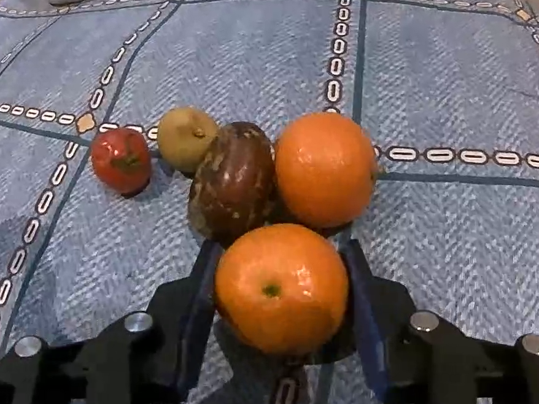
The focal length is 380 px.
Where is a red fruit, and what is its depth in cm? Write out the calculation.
Pixel: (120, 151)
Edges: (114, 129), (128, 196)
Apparent size = √((128 − 114)² + (196 − 129)²) = 68 px
Real size ≈ 2.8 cm
Distance = focal length × real size ÷ apparent size = 380 × 2.8 ÷ 68 = 15.6 cm
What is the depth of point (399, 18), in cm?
20.6
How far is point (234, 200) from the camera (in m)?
0.115
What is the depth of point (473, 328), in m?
0.104
